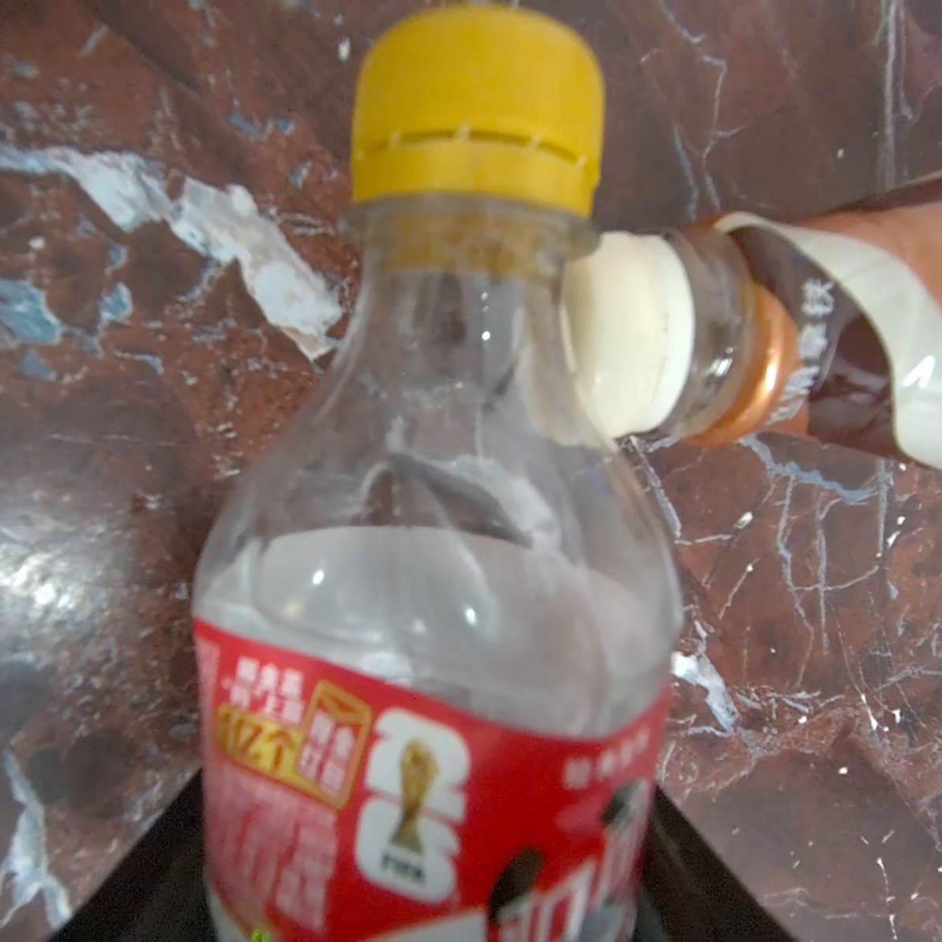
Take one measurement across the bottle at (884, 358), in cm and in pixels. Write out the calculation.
Physical size ≈ 4.3 cm
Opposite edges: (867, 200), (895, 458)
Size in the image = sqrt((895 - 867)^2 + (458 - 200)^2) = 260 px
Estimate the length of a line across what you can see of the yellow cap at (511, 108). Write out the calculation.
Physical size ≈ 2.7 cm
Opposite edges: (355, 99), (603, 114)
Size in the image = sqrt((603 - 355)^2 + (114 - 99)^2) = 248 px
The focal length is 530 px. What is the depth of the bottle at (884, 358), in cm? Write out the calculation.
Distance = focal length * physical size / size in the image = 530 * 4.3 / 260 = 8.8 cm
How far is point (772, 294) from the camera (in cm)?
8.0
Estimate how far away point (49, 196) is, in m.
0.08
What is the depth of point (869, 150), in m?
0.13
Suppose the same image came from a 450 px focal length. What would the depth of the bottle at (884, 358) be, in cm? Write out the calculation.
Distance = focal length * physical size / size in the image = 450 * 4.3 / 260 = 7.4 cm
